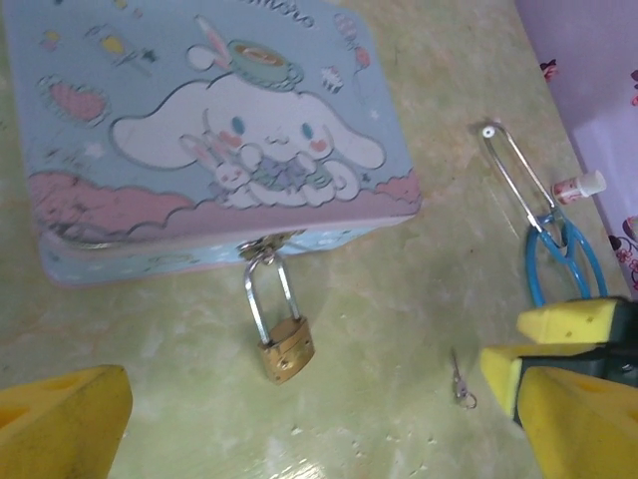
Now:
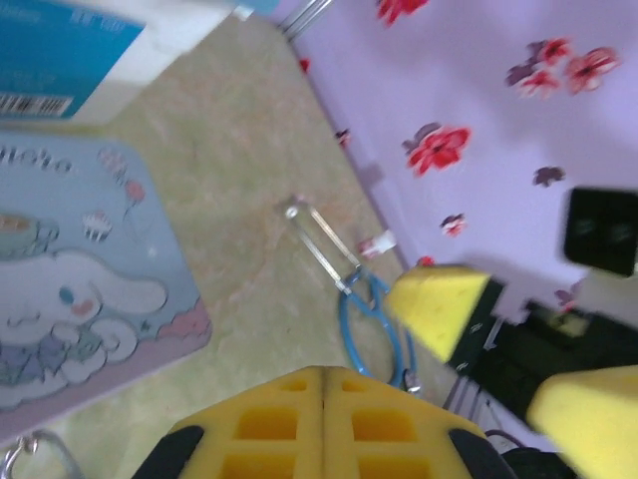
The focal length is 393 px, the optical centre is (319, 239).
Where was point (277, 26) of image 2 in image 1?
out of view
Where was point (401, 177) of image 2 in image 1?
[620, 116]
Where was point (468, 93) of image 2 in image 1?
out of view
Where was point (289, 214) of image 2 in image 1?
[485, 133]
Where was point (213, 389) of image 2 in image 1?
[397, 282]
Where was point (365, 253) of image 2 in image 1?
[562, 196]
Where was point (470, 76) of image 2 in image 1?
out of view
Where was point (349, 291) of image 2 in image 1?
[540, 229]
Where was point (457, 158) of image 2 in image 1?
out of view
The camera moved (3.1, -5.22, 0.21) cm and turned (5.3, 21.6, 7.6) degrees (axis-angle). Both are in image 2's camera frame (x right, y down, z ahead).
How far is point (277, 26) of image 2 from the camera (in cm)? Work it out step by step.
Match in image 1: out of view, so can't triangulate
Depth by eye: about 74.9 cm
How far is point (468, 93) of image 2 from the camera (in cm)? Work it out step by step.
Match in image 1: out of view, so can't triangulate
Depth by eye: about 65.9 cm
